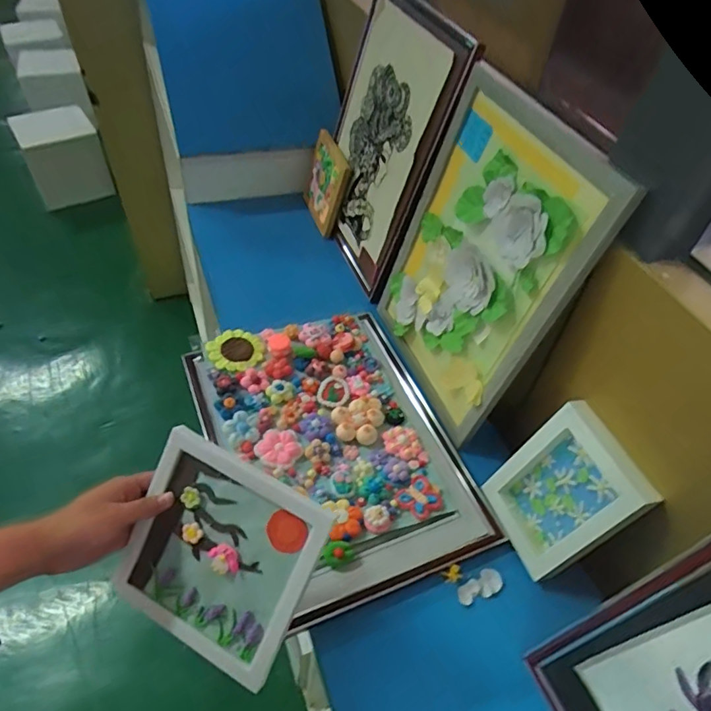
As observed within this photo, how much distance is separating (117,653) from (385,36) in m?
1.43

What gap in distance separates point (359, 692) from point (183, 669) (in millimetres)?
912

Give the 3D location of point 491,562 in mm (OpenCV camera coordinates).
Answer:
(165, 251, 637)

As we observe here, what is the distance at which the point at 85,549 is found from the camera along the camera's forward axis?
458 mm

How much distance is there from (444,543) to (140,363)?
1.38m

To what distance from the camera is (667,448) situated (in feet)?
2.02

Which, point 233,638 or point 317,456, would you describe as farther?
point 317,456

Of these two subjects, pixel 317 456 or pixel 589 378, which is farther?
pixel 317 456

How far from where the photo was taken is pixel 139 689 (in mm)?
1243

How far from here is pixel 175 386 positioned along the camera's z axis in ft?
5.37

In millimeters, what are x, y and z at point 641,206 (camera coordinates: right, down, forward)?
(267, -139, 489)

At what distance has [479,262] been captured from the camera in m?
0.66

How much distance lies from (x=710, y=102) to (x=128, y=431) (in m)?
1.64

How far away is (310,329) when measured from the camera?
2.740ft

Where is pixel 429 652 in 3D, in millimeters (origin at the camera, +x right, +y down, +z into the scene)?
(82, 332, 585)

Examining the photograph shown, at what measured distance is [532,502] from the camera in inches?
25.62

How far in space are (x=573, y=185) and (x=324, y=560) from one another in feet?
1.60

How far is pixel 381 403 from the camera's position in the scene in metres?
0.77

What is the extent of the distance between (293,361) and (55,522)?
1.348ft

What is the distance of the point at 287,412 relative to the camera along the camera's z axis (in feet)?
2.43

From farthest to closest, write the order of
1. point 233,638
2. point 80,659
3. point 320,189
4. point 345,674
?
point 80,659, point 320,189, point 345,674, point 233,638

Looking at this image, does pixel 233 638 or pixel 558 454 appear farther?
pixel 558 454

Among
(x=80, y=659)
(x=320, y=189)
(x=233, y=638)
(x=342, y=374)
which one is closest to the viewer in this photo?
(x=233, y=638)
